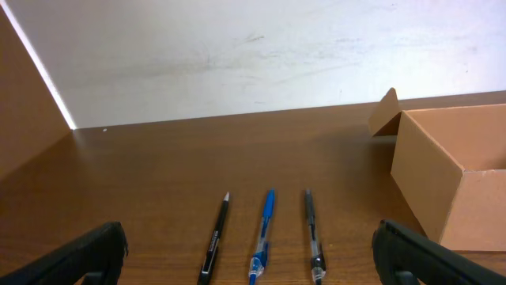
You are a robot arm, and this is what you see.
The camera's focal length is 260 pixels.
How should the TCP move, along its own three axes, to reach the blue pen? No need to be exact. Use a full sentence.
In the end effector's own frame, reaching the blue pen takes a move of 1 cm to the right, 16 cm down and 12 cm forward.
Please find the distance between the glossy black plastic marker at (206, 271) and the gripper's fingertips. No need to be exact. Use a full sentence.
The gap between the jaw tips and the glossy black plastic marker at (206, 271) is about 21 cm.
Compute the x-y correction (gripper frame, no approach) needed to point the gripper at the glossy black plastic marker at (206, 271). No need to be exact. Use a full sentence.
Aligning the claw with the glossy black plastic marker at (206, 271) in gripper coordinates takes 5 cm to the left and 17 cm down.
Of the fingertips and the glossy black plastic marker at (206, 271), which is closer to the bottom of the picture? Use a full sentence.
The glossy black plastic marker at (206, 271) is nearer the bottom of the picture than the fingertips.
